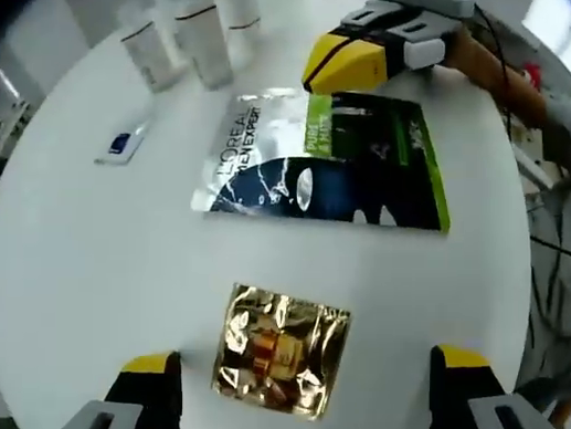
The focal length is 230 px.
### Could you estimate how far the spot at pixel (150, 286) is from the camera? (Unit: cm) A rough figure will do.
13cm

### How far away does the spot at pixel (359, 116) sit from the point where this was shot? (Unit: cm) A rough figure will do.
16cm

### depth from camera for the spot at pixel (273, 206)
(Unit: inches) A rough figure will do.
5in

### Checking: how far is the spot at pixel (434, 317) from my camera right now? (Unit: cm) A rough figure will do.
10cm

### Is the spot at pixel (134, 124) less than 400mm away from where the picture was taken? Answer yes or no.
Yes

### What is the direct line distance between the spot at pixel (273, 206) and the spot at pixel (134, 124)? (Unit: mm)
182mm

